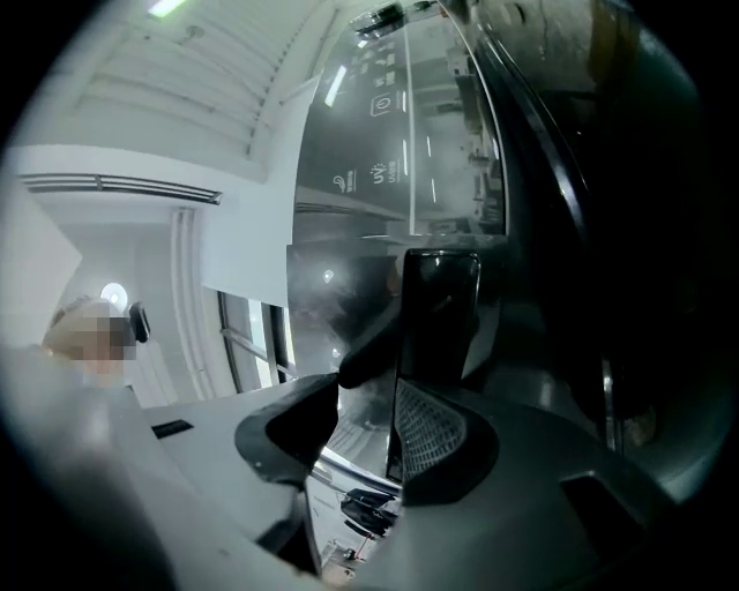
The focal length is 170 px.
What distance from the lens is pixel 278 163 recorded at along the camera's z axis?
1380mm

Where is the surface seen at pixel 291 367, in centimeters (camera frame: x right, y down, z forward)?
(-96.8, 99.3, 201.2)

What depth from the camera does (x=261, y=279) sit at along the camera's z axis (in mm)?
1603

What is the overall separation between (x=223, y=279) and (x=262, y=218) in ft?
4.093

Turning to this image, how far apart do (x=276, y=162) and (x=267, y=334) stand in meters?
1.998

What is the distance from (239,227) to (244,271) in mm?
538

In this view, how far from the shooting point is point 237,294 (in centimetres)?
187.6

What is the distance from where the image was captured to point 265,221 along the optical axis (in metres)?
1.503

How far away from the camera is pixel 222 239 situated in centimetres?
197.5

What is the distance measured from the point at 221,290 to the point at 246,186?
1.560m

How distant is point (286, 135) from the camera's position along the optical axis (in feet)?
4.325

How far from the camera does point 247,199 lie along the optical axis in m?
1.624

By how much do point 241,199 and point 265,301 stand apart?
4.267ft

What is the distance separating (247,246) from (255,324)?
4.051 ft

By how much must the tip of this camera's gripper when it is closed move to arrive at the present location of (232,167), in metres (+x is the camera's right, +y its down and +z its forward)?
(-1.229, -1.175, 1.051)

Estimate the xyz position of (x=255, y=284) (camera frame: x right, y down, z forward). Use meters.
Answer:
(-1.179, -0.058, 1.656)

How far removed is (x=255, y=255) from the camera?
1.607 metres

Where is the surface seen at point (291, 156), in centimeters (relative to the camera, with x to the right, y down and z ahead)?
(-70.3, -124.0, 130.4)

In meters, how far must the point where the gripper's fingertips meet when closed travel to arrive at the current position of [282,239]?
1.583

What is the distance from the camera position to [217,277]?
2143 mm
